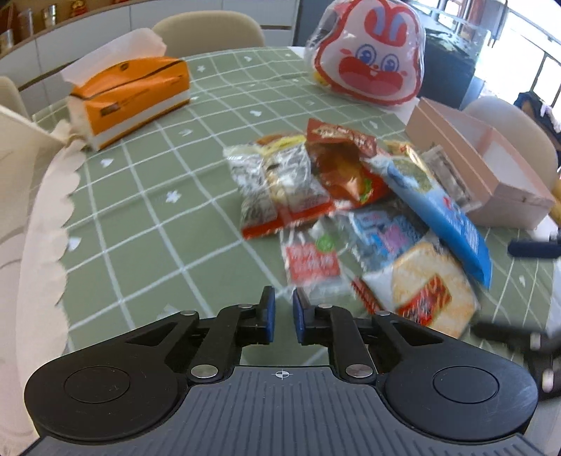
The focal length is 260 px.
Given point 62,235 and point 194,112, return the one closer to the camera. point 62,235
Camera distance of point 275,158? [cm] 20.4 centimeters
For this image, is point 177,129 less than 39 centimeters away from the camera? yes
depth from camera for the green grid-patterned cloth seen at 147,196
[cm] 21.4 centimeters
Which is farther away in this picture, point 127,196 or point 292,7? point 292,7
